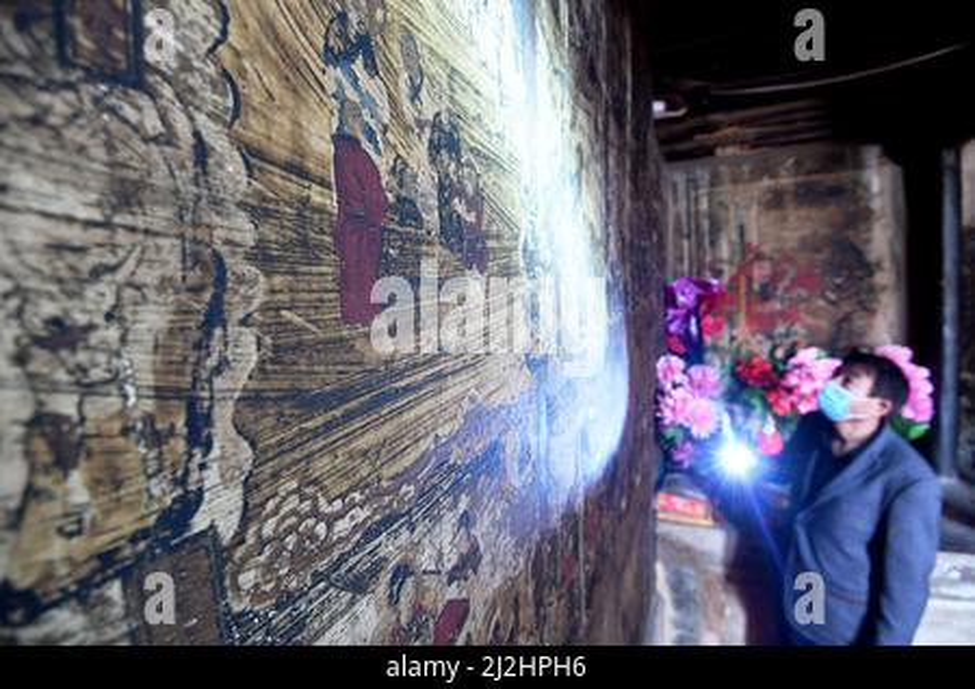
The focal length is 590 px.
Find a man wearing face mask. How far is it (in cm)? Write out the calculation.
Location: (859, 514)
Endpoints: (854, 642), (863, 352)
Size in pixels = √((863 - 854)² + (642 - 352)²) = 290 px
Physical size ≈ 73.2 cm
Distance = focal length × physical size / size in pixels = 590 × 73.2 / 290 = 148.9 cm
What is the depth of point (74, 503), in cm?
41.9
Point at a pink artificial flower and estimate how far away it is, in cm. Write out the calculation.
Location: (915, 382)
Endpoints: (895, 345), (928, 421)
Size in pixels = √((928 - 895)² + (421 - 345)²) = 83 px
Physical size ≈ 23.7 cm
Distance = focal length × physical size / size in pixels = 590 × 23.7 / 83 = 168.5 cm
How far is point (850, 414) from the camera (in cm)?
151.3
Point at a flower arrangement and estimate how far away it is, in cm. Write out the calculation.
Location: (750, 382)
Endpoints: (657, 369), (932, 406)
Size in pixels = √((932 - 657)² + (406 - 369)²) = 277 px
Physical size ≈ 97.7 cm
Distance = focal length × physical size / size in pixels = 590 × 97.7 / 277 = 208.1 cm
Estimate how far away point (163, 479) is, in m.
0.442
